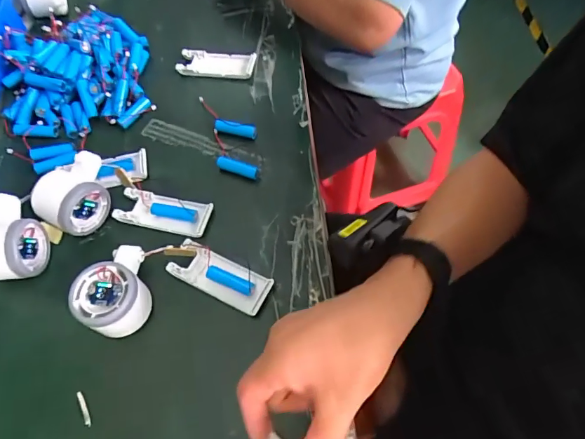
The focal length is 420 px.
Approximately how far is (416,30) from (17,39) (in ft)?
1.881

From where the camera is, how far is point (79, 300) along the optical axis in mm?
371

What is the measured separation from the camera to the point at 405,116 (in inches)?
31.88

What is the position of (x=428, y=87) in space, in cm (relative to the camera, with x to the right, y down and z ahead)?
(25.2, -24.4, 77.7)

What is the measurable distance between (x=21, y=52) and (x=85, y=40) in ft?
0.274

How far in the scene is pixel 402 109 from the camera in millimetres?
788

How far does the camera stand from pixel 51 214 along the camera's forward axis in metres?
0.450

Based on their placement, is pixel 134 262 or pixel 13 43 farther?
pixel 13 43

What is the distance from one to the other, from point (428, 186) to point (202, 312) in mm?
945

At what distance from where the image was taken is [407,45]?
2.230 feet

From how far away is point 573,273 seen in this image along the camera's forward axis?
0.325 metres

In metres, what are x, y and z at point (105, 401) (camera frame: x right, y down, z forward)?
(-0.166, 0.162, 0.374)

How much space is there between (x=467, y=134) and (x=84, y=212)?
2073mm

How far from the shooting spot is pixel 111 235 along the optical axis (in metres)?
0.459

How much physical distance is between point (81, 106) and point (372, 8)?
0.390 metres

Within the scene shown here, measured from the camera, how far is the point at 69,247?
18.01 inches

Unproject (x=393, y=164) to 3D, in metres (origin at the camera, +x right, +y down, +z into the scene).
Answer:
(0.368, -0.200, 1.527)

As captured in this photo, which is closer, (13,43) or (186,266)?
(186,266)

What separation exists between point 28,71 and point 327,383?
52.9cm

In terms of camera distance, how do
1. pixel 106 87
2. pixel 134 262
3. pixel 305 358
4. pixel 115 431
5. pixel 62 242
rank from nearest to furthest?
pixel 305 358
pixel 115 431
pixel 134 262
pixel 62 242
pixel 106 87

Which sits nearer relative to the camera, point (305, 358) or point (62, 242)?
point (305, 358)

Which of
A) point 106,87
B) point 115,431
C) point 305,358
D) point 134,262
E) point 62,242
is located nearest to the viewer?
point 305,358

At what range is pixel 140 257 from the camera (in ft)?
1.362
